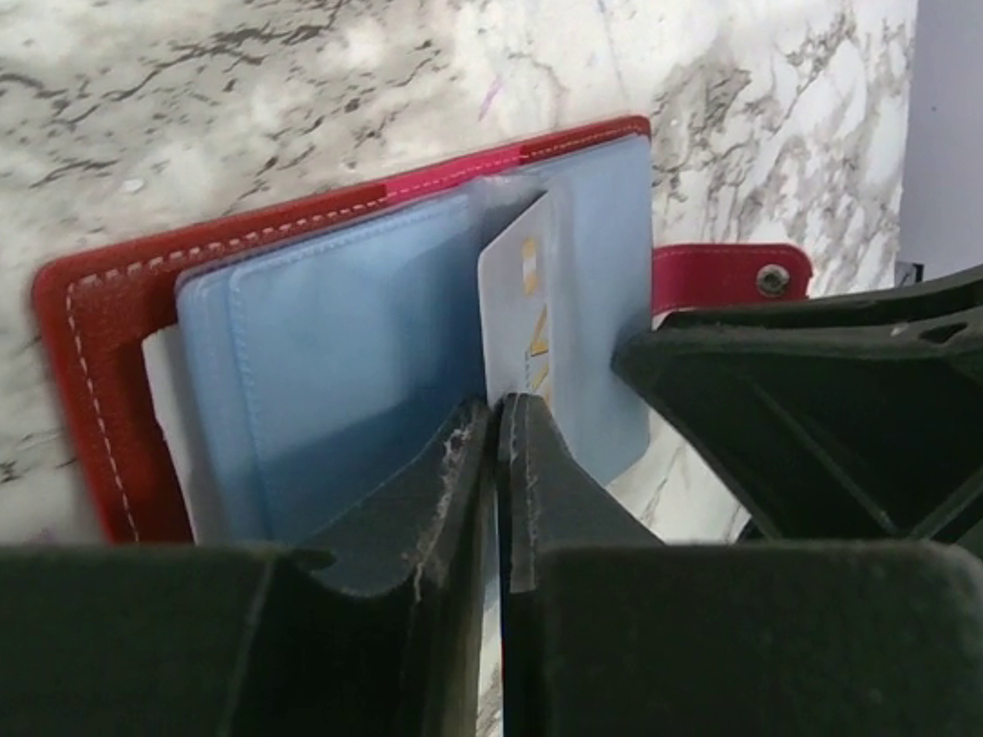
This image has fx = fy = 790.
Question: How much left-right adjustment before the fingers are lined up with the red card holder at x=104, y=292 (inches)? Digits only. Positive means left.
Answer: 2.0

